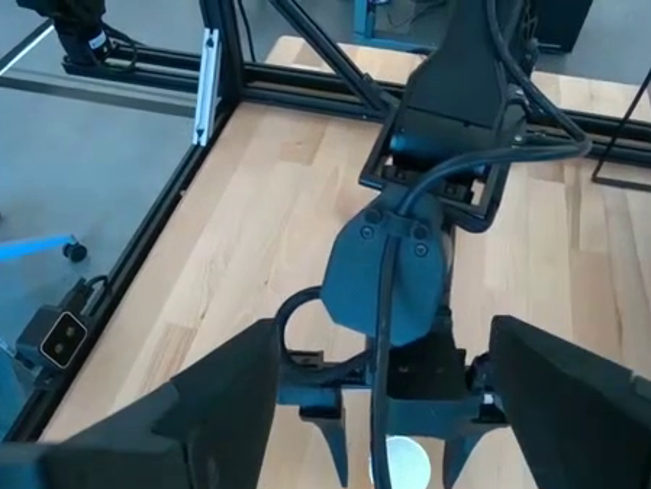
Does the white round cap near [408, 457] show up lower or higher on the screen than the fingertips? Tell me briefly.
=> In the photo, the white round cap near [408, 457] appears lower than the fingertips.
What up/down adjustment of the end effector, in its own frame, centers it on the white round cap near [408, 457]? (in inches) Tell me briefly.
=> You need 8.2 inches down.
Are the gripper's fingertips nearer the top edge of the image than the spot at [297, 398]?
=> Yes.
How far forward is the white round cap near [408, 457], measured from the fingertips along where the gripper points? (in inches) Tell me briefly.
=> The white round cap near [408, 457] is 7.2 inches ahead.
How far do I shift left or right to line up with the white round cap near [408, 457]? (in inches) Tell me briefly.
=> Looks like 1.4 inches to the right.
